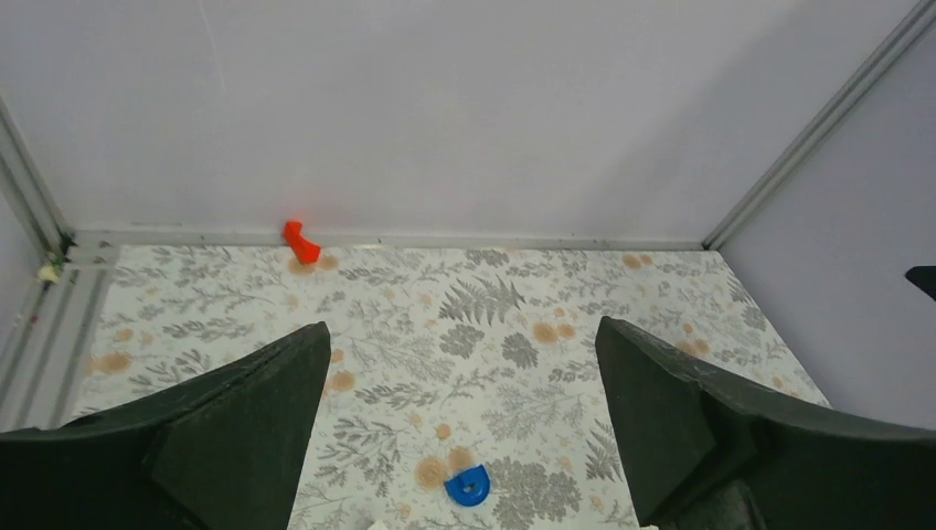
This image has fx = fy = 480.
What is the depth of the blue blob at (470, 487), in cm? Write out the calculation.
Physical span ≈ 4.8 cm
Edges: (451, 497), (489, 478)
Apparent span = √((489 − 451)² + (497 − 478)²) = 42 px
Depth = focal length × physical span / apparent span = 480 × 4.8 / 42 = 54.9 cm
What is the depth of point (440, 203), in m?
0.785
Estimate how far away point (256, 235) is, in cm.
73.0
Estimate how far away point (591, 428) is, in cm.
66.4
